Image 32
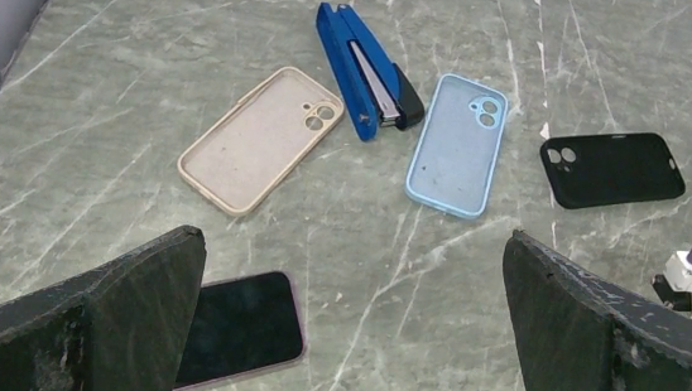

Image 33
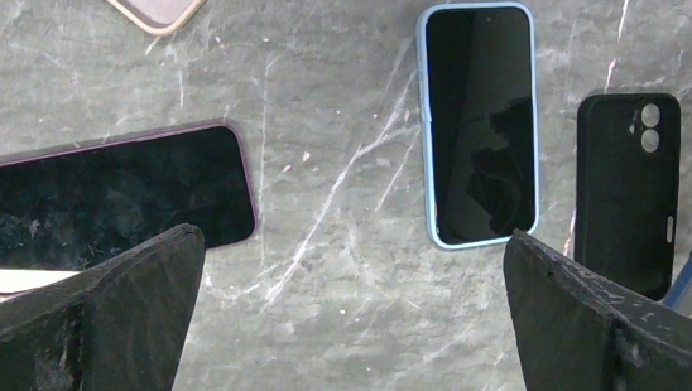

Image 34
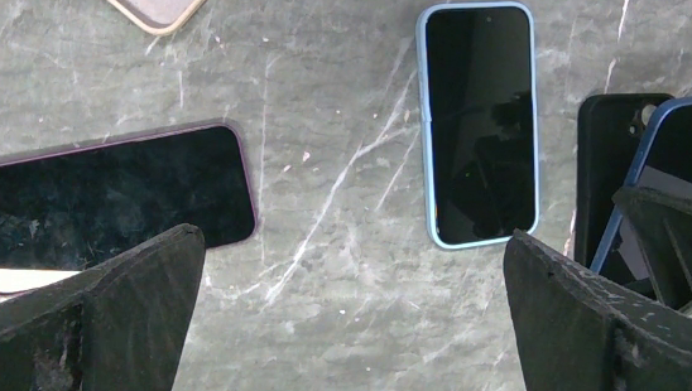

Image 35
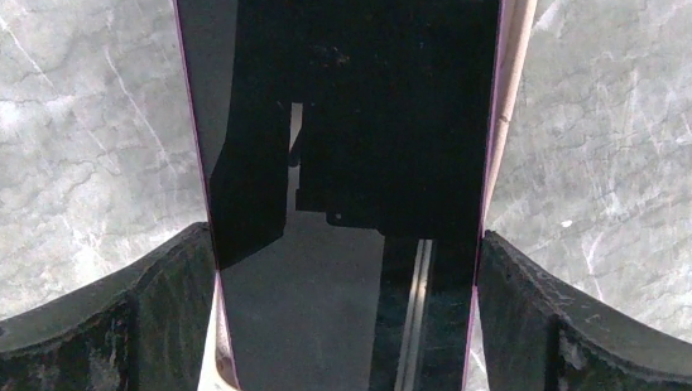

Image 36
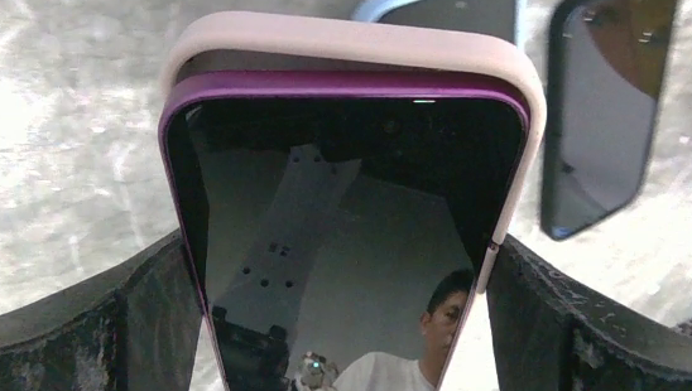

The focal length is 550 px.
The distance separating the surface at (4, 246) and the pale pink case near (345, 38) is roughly 6.3in.
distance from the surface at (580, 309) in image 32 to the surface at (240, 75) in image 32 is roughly 18.4in
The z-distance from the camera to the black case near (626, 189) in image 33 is 14.7in.
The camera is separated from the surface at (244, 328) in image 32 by 16.3in.
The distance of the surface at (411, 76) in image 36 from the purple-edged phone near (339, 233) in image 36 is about 1.6in.
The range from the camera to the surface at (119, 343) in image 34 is 4.1in.
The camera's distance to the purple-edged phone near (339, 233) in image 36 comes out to 4.7in.
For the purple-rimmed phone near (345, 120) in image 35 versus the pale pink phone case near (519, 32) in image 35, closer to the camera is the purple-rimmed phone.
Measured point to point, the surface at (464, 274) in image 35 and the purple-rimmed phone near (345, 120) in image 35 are 2.0in apart.
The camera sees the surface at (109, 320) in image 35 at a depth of 3.4in.
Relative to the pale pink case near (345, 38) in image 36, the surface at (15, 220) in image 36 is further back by 3.7in.
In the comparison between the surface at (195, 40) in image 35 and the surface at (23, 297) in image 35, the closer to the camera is the surface at (195, 40) in image 35.
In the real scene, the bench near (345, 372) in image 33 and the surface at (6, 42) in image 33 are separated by 10.8in, point to point.
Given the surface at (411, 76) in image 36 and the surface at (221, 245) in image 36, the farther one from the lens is the surface at (221, 245) in image 36.
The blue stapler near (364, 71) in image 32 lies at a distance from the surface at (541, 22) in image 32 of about 10.0in.
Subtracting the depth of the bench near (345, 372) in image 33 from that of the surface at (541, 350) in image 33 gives -9.6in.
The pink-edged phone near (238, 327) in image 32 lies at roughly 16.2in from the camera.
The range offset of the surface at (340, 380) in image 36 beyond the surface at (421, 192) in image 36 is 1.8in.
